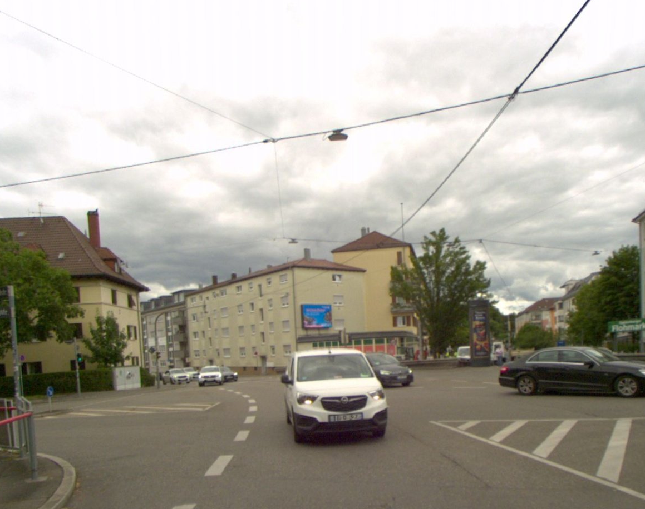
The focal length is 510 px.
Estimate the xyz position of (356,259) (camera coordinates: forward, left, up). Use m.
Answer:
(67.24, -4.52, -0.88)

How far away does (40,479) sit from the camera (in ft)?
24.6

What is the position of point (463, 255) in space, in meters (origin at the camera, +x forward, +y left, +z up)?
(39.68, -10.98, -0.14)

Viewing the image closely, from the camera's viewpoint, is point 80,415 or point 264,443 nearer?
point 264,443

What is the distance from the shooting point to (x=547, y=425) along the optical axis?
10.2 metres

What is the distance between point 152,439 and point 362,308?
2123 inches

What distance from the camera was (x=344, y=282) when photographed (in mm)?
63657

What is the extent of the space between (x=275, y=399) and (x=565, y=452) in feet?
45.8

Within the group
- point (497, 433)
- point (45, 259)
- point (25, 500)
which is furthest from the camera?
point (45, 259)

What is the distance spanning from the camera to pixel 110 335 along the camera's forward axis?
3828 cm

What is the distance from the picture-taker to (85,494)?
6726 mm

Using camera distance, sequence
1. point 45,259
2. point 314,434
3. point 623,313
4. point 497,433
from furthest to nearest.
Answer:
point 623,313 → point 45,259 → point 497,433 → point 314,434

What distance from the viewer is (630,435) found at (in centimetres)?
852

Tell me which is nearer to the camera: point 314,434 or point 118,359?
point 314,434

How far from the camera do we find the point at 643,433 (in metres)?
8.65

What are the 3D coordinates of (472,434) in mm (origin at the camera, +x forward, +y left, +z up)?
(9634, -3045, -3586)

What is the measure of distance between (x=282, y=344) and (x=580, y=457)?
182ft

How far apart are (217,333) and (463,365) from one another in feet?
154

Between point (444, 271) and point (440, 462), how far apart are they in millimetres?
32230

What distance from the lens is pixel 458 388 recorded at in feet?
66.2

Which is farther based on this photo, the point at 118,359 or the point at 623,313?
the point at 623,313

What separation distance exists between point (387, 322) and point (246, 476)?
58136 mm

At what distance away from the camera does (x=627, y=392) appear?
12.7m
